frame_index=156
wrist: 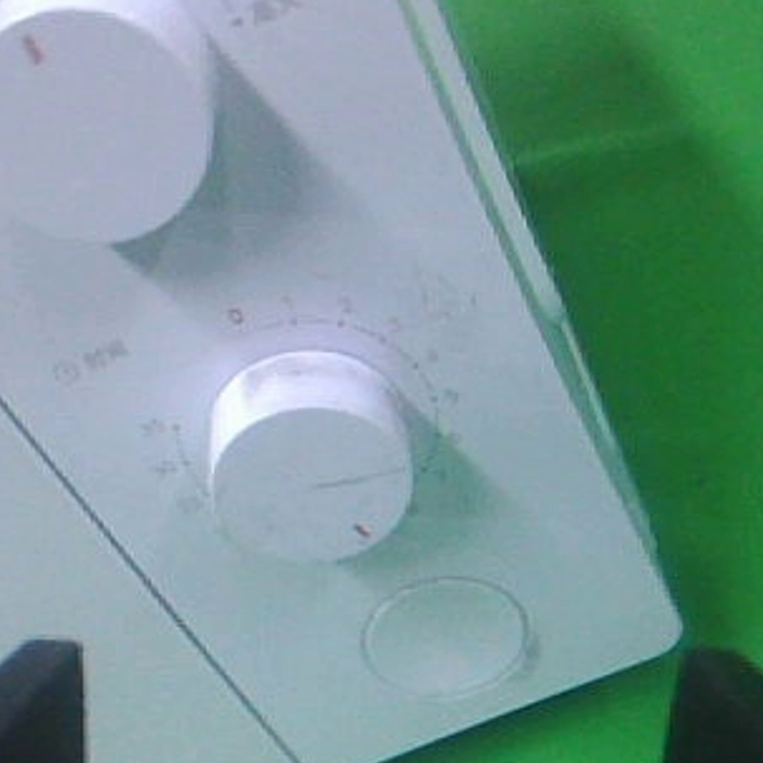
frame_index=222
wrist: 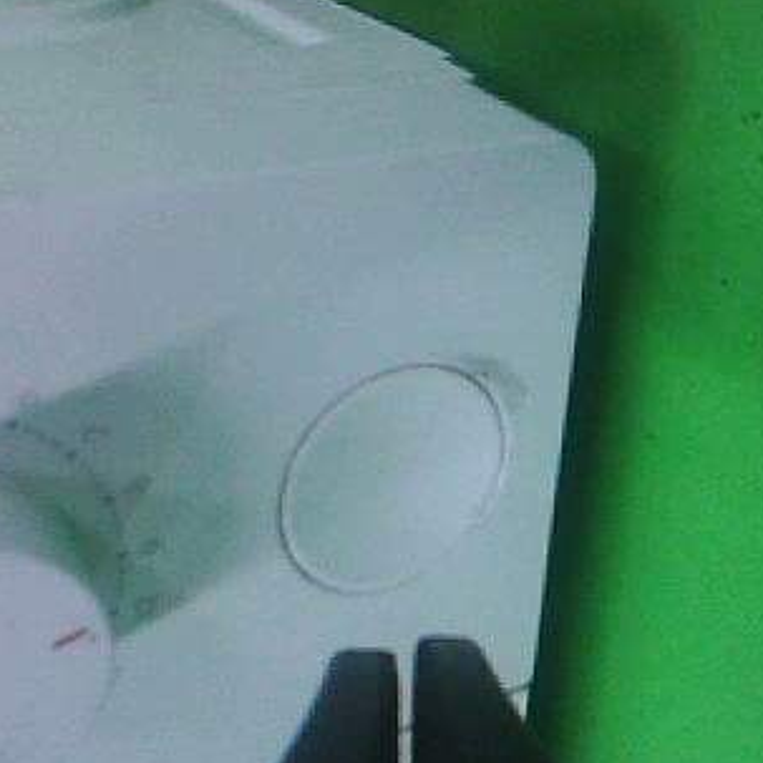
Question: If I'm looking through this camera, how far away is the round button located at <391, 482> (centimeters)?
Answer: 16.6 cm

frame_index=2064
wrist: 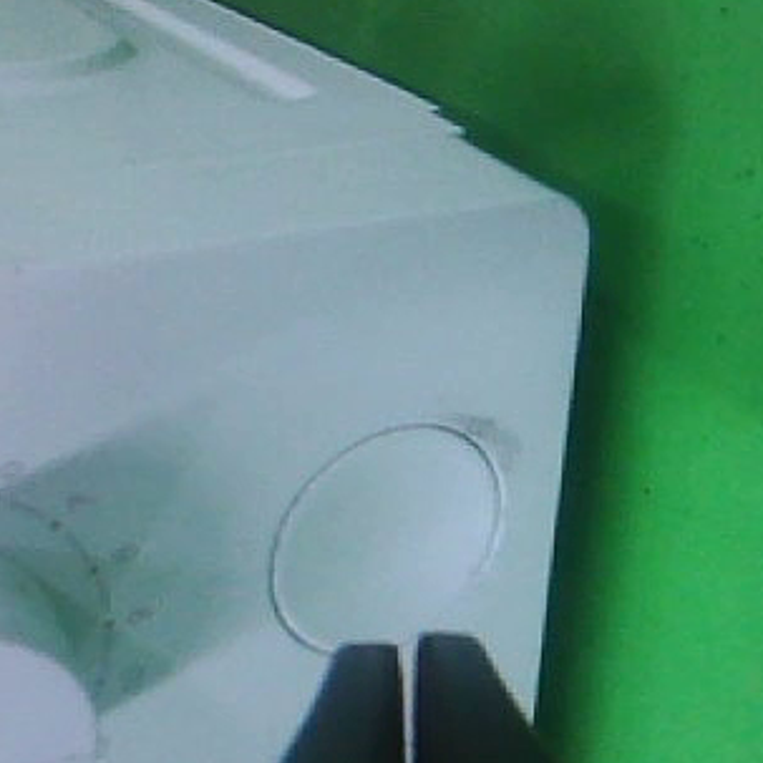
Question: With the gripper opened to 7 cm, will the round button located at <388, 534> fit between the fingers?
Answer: yep

